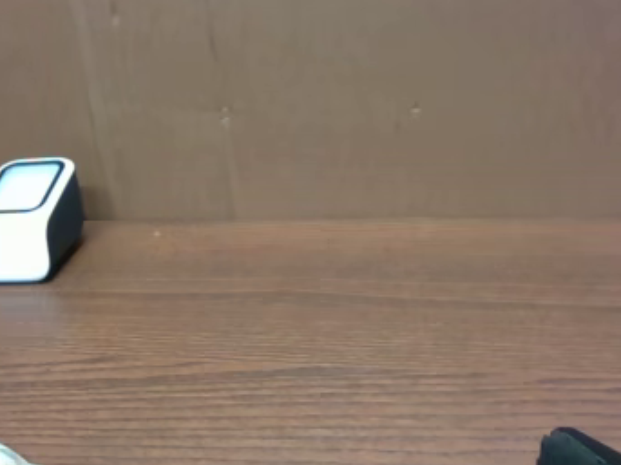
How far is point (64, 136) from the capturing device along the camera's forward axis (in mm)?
646

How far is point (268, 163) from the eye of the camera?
631mm

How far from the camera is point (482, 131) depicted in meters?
0.592

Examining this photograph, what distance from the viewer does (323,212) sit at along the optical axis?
2.129ft

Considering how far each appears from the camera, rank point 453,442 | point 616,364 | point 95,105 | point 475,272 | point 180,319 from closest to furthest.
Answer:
point 453,442 → point 616,364 → point 180,319 → point 475,272 → point 95,105

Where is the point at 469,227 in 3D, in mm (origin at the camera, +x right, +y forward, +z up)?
(159, 608, 5)

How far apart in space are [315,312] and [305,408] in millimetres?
114

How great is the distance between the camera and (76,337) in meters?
0.455

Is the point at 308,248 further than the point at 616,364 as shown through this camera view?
Yes

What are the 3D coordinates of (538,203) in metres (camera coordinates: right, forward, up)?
(0.229, 0.617, 0.029)

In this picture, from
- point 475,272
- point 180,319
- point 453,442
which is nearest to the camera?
point 453,442

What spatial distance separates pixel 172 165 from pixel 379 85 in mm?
238

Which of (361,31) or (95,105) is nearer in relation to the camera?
(361,31)

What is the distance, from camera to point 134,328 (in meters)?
0.463

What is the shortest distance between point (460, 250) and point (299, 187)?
183mm

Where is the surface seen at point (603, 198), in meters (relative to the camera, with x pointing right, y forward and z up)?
(0.289, 0.608, 0.034)

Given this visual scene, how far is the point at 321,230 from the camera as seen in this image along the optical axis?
61.8 cm

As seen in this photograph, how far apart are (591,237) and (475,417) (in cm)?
28.4

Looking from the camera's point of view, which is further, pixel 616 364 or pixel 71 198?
pixel 71 198

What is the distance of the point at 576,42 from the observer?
0.548 m

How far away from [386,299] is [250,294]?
115mm

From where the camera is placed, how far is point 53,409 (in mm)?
376

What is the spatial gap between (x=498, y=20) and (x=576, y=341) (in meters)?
0.294
